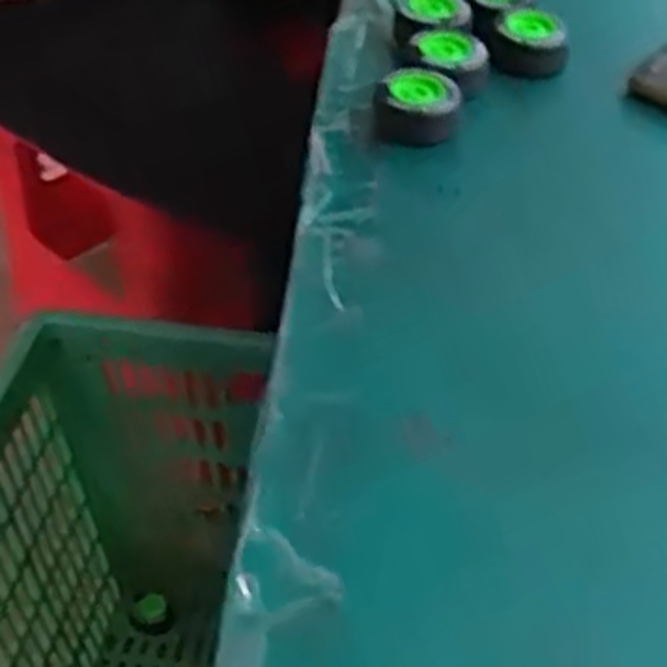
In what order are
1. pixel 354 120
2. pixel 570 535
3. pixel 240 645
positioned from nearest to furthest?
pixel 240 645 < pixel 570 535 < pixel 354 120

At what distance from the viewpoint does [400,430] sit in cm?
48.1

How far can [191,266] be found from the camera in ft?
5.148

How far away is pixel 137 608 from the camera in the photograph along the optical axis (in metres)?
1.151

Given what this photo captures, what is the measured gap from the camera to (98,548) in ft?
3.606

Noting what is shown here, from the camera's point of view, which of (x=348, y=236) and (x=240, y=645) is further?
(x=348, y=236)

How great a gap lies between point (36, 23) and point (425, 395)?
3.378ft

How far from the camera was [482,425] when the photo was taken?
0.487 meters

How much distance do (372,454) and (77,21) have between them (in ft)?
3.382

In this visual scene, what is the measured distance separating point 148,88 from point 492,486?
3.515 feet

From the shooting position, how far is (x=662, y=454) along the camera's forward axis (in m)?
0.474

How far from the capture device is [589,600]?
419 mm

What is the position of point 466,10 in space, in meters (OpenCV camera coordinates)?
(0.085, -0.202, 0.705)

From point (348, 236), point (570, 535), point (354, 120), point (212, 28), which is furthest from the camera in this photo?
point (212, 28)

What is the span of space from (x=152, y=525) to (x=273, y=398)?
25.77 inches

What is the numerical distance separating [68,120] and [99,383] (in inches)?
24.22

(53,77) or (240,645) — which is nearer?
(240,645)

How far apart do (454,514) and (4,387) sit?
55.0 centimetres

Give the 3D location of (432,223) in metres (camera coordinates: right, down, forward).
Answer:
(0.053, -0.057, 0.575)

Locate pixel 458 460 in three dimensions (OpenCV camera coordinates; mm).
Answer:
(56, 56, 472)

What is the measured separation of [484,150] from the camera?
617mm

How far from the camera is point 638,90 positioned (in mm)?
654

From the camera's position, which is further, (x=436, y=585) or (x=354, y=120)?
(x=354, y=120)
